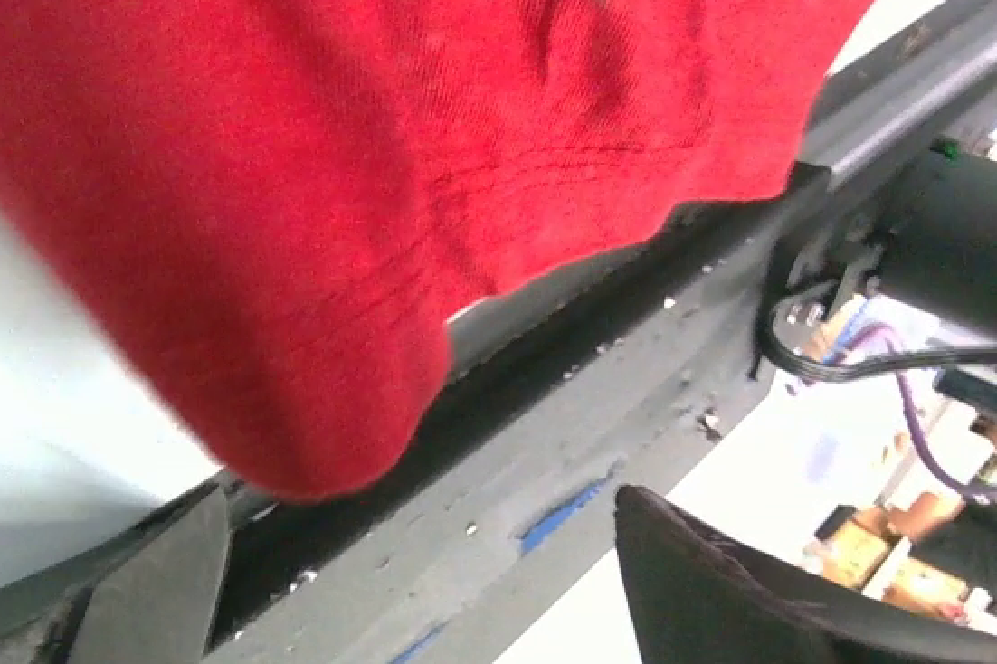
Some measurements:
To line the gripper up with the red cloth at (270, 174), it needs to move 1.6 centimeters to the left.
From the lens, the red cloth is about 8.2 centimeters away.
